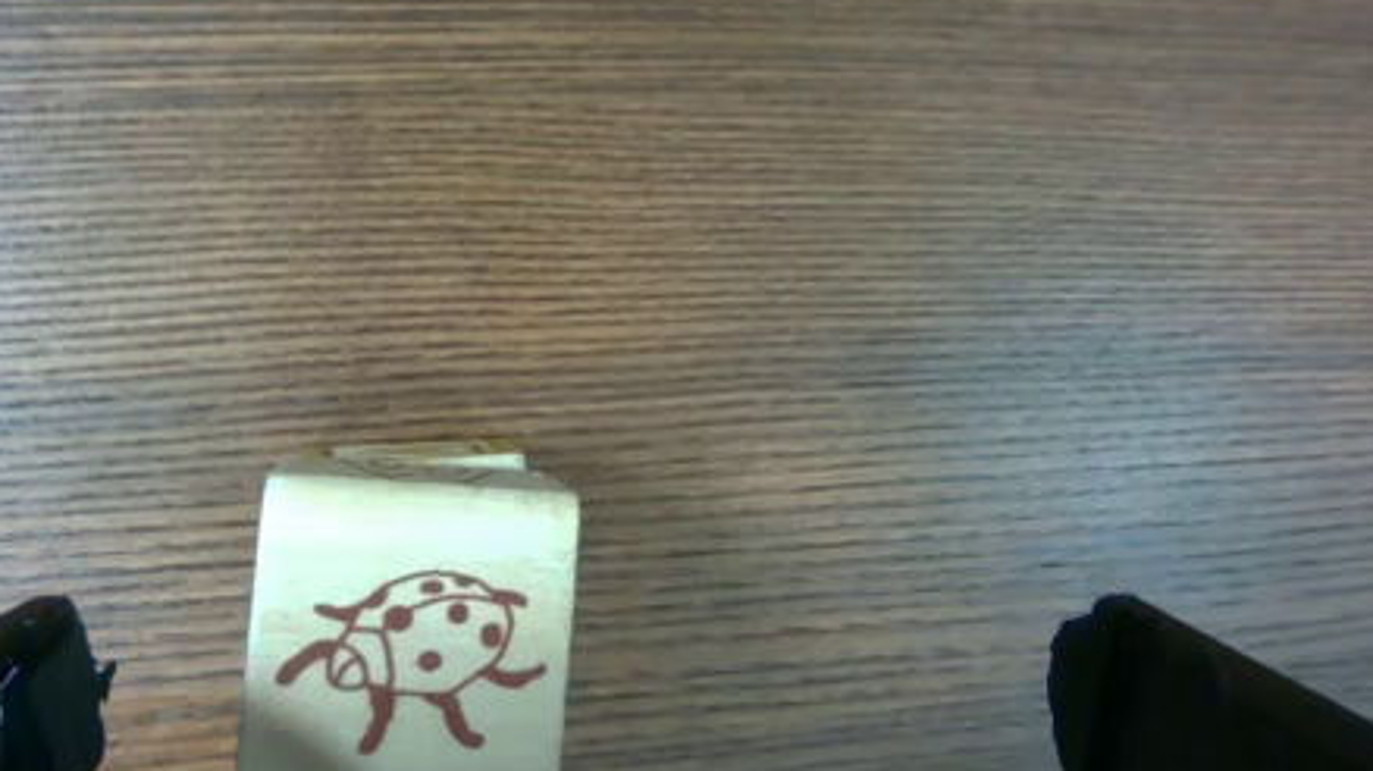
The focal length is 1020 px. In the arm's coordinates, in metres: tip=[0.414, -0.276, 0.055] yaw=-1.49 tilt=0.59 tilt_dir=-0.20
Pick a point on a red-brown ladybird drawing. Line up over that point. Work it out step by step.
Red-brown ladybird drawing: at (418, 672)
Spot straight below the gripper: (575, 646)
Offset right in the picture ~ -0.014 m
Offset up in the picture ~ -0.003 m
Picture right, in the arm's axes = (cos(yaw), sin(yaw)) = (cos(-1.49), sin(-1.49)) = (0.081, -0.997)
Picture up, in the arm's axes = (-sin(yaw), cos(yaw)) = (0.997, 0.081)
Move = offset right * picture right + offset up * picture up = -0.014 * (0.081, -0.997) + (-0.003) * (0.997, 0.081) = (-0.004, 0.014) m
New position = tip + move = (0.414, -0.276) + (-0.004, 0.014) = (0.410, -0.262) m
Length of the move = sqrt((-0.004)**2 + 0.014**2) = 0.015 m
Lined up before the move (within 0.02 m)? 0.015 < 0.02, so yes
